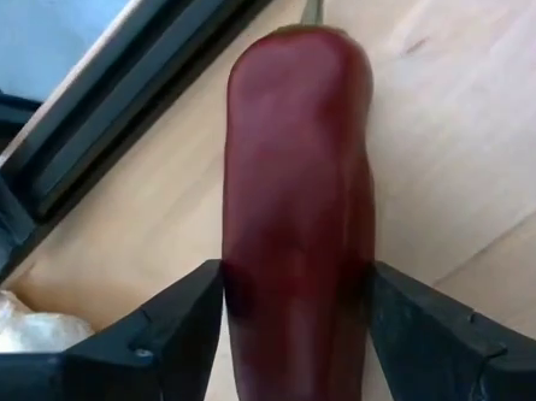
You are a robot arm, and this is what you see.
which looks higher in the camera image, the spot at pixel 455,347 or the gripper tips In the camera image, the gripper tips appear higher than the spot at pixel 455,347.
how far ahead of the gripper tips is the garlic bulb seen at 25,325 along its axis Approx. 0.8 centimeters.
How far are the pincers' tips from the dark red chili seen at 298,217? roughly 2.1 centimeters
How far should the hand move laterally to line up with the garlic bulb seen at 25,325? 8.7 centimeters to the left or so.
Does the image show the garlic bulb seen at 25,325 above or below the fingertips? The garlic bulb seen at 25,325 appears below the fingertips in the image.
